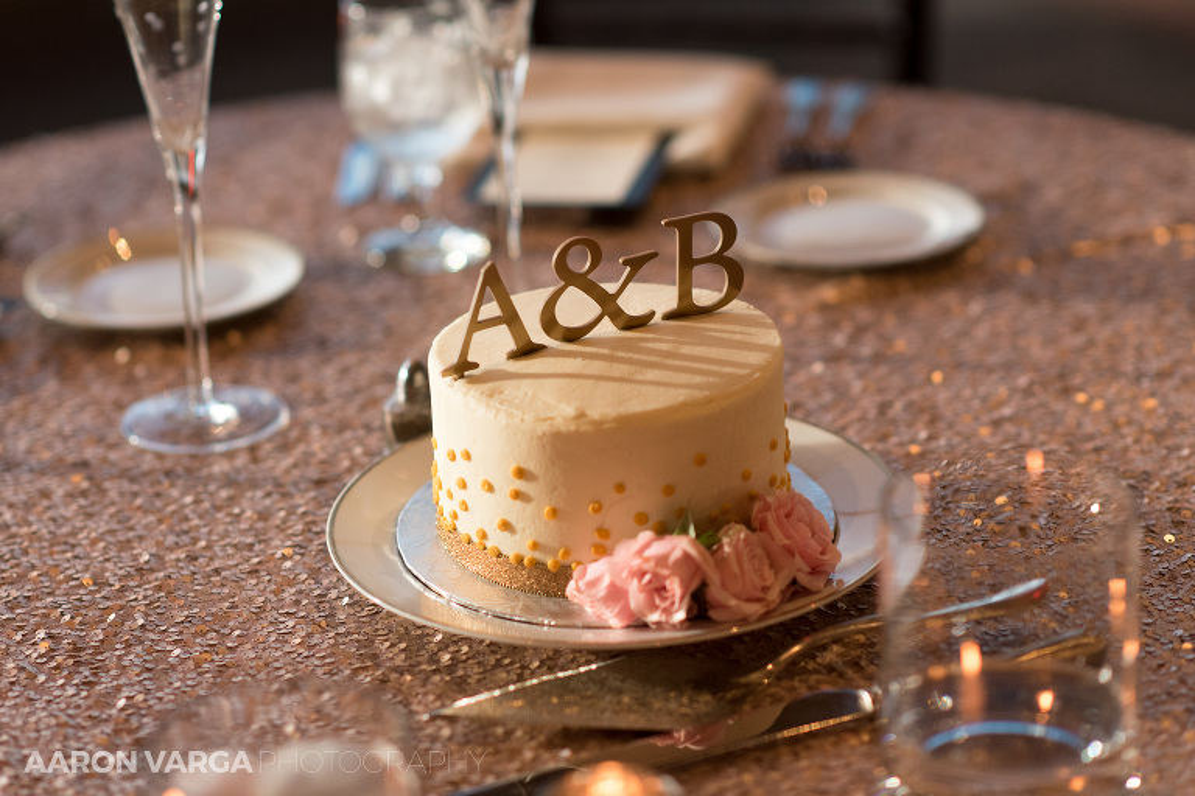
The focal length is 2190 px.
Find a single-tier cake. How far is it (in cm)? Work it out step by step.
Position in the image: (602, 432)
Edge pixels: (434, 488), (780, 377)
Span in the image = sqrt((780 - 434)^2 + (488 - 377)^2) = 363 px
True span: about 15.4 cm
Depth = focal length * true span / span in the image = 2190 * 15.4 / 363 = 92.9 cm
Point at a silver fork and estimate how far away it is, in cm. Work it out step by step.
Position in the image: (828, 132)
Edge pixels: (799, 170), (841, 83)
Span in the image = sqrt((841 - 799)^2 + (170 - 83)^2) = 97 px
True span: about 7.3 cm
Depth = focal length * true span / span in the image = 2190 * 7.3 / 97 = 164.8 cm
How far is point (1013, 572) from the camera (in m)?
0.896
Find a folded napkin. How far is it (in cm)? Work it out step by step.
Position in the image: (648, 97)
Edge pixels: (526, 87), (756, 106)
Span in the image = sqrt((756 - 526)^2 + (106 - 87)^2) = 231 px
True span: about 17.5 cm
Depth = focal length * true span / span in the image = 2190 * 17.5 / 231 = 165.9 cm
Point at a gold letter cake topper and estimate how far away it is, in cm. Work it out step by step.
Position in the image: (602, 293)
Edge pixels: (441, 373), (733, 243)
Span in the image = sqrt((733 - 441)^2 + (373 - 243)^2) = 320 px
True span: about 14.1 cm
Depth = focal length * true span / span in the image = 2190 * 14.1 / 320 = 96.5 cm
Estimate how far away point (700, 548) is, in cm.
89.6
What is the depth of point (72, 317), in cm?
129.7
